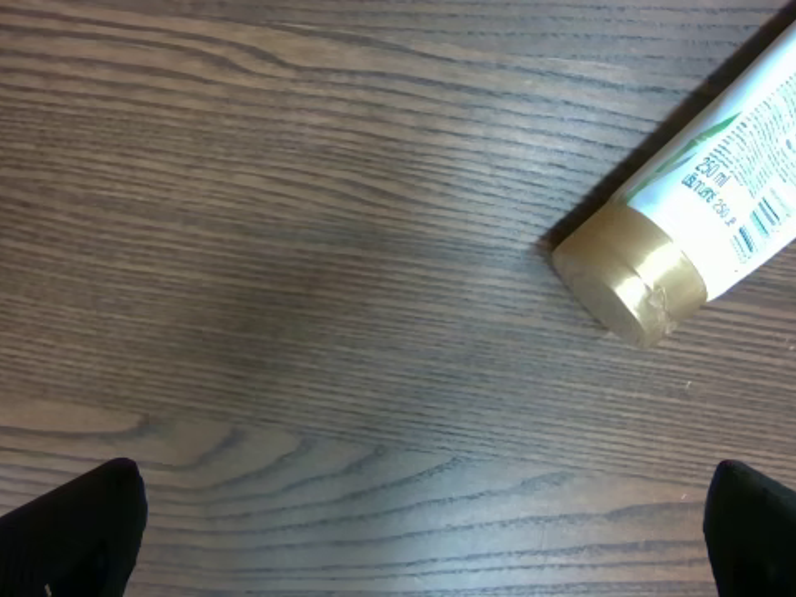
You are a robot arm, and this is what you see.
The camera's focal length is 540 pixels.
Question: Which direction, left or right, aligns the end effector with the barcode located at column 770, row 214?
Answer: right

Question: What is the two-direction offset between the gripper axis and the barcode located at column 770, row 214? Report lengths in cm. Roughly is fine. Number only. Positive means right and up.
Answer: 11, 2

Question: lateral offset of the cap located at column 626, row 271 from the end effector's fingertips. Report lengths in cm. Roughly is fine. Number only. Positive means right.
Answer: 7

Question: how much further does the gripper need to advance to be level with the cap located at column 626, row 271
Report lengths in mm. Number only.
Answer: 87

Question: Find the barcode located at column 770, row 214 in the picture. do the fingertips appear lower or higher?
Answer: Lower.

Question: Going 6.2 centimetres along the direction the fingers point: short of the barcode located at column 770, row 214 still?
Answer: Yes.

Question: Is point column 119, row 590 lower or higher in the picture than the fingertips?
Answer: Lower.

